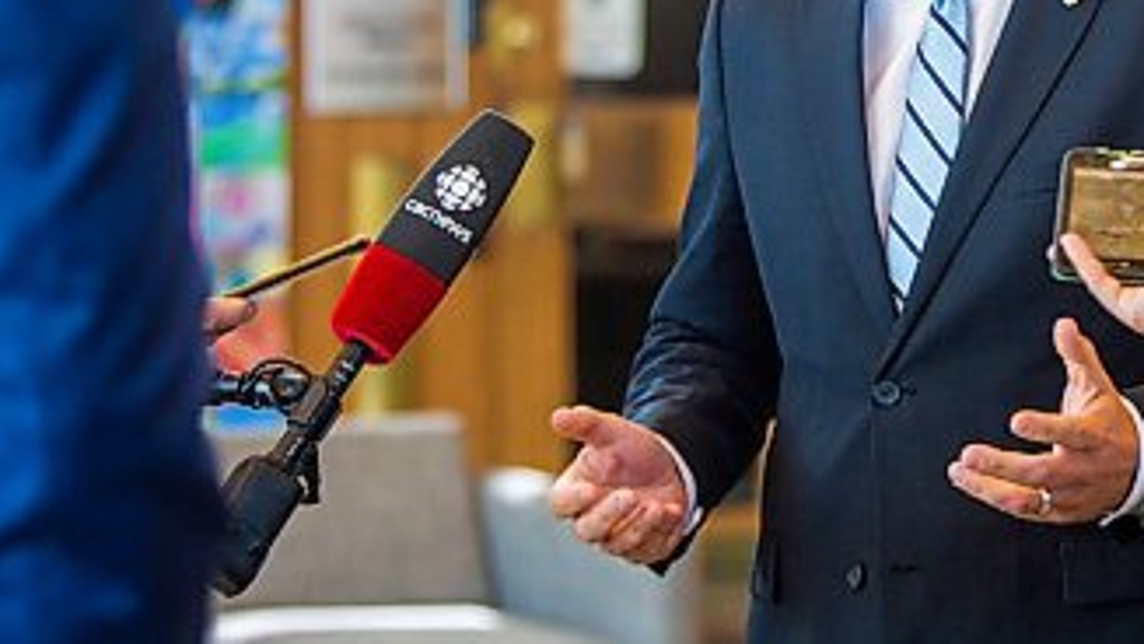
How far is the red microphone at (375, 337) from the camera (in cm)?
235.9
